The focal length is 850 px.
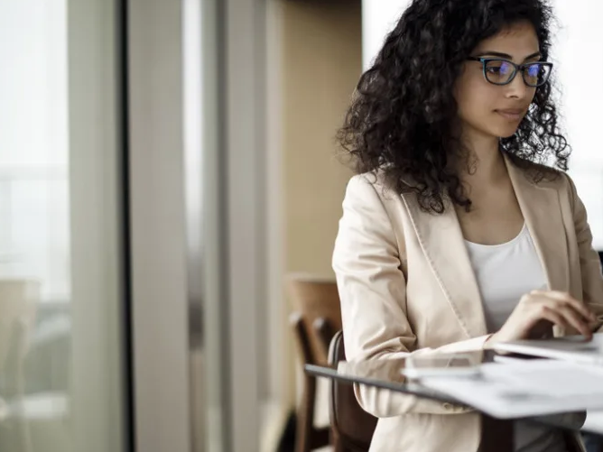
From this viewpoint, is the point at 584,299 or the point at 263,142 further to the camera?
the point at 263,142

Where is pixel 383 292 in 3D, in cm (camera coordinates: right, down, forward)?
(14, 12, 147)

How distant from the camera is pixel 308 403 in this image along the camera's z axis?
2.73 meters

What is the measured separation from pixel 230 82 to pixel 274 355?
75.0 inches

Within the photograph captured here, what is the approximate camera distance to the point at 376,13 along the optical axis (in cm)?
527

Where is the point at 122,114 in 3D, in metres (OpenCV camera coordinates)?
(-0.47, -0.29, 2.27)

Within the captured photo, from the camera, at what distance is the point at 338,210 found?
198 inches

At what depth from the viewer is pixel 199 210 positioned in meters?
2.53

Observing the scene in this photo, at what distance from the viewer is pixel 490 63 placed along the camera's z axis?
5.23 ft

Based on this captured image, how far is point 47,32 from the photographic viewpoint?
72.3 inches

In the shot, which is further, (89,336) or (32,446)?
(89,336)

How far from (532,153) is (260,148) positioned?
246cm

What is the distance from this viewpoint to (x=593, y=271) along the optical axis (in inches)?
68.2

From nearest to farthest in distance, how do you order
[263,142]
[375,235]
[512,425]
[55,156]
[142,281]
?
[512,425] < [375,235] < [55,156] < [142,281] < [263,142]

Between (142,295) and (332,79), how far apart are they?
9.93 feet

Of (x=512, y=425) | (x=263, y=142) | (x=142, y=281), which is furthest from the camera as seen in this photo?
(x=263, y=142)

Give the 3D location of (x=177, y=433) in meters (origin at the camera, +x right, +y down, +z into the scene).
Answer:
(-0.33, 0.56, 2.30)

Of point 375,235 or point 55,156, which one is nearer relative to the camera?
point 375,235

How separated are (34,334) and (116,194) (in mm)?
593

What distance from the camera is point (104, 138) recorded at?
2.16 m

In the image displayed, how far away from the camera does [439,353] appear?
50.5 inches

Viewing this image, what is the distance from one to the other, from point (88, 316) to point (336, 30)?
3.40m
